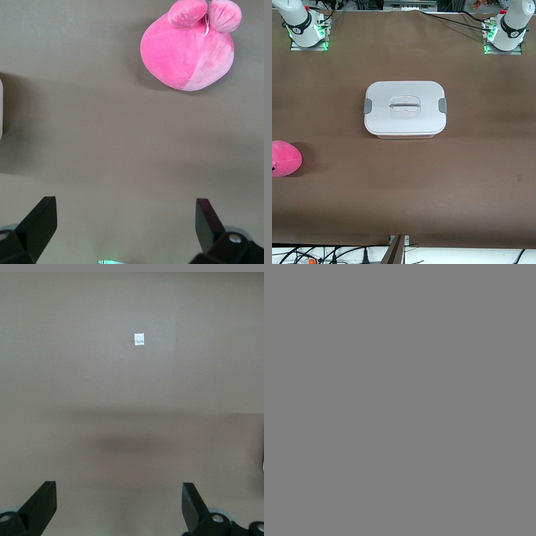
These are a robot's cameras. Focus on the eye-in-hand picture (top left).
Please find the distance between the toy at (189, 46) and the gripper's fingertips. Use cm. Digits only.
30.7
